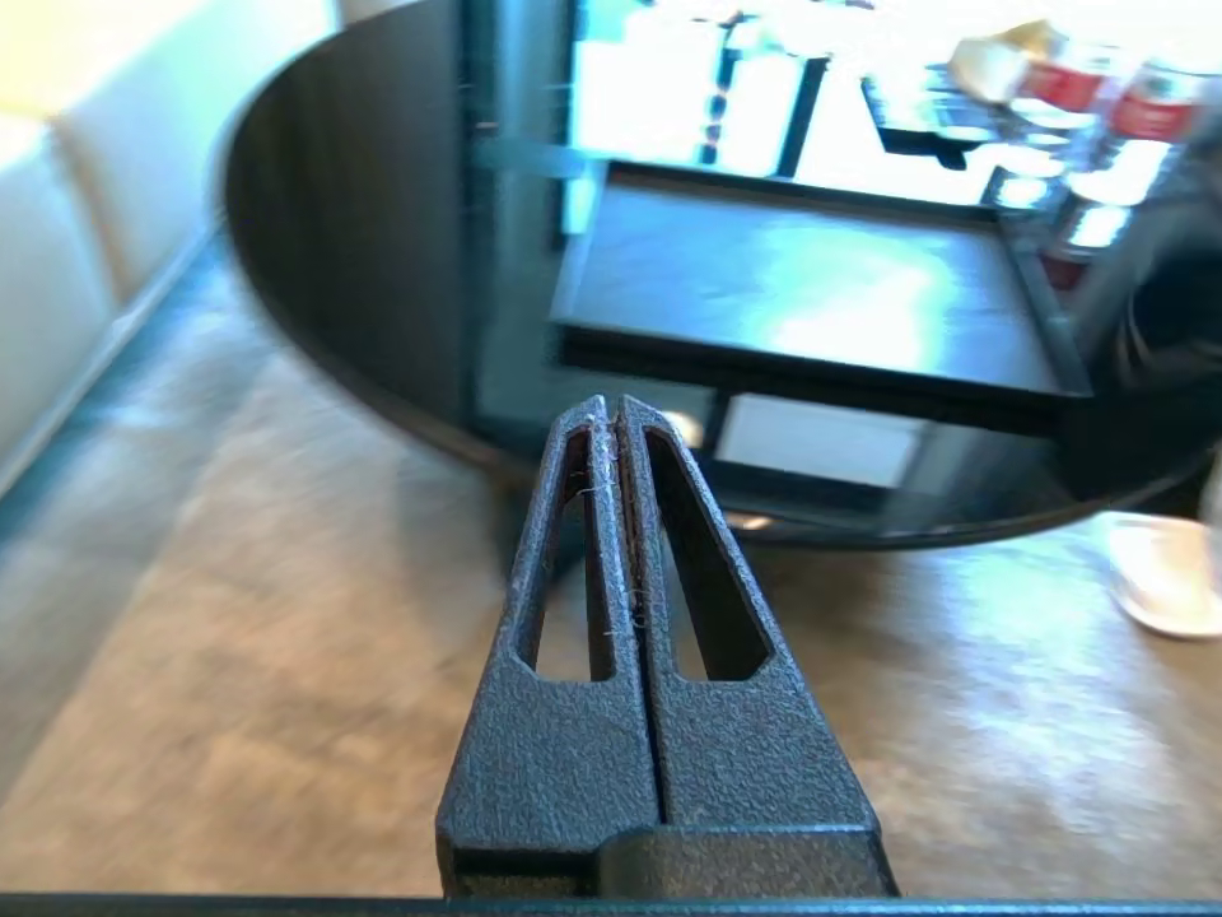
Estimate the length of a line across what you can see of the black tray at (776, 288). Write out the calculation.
Real size ≈ 37.7 cm
Opposite edges: (564, 260), (1070, 329)
Apparent size = sqrt((1070 - 564)^2 + (329 - 260)^2) = 511 px
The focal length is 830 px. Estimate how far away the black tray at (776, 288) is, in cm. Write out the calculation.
Distance from the camera = focal length * real size / apparent size = 830 * 37.7 / 511 = 61.2 cm
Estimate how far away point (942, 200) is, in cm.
71.2
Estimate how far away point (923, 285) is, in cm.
63.7
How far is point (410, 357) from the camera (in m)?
0.557
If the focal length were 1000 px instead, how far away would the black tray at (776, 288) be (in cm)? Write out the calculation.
Distance from the camera = focal length * real size / apparent size = 1000 * 37.7 / 511 = 73.8 cm
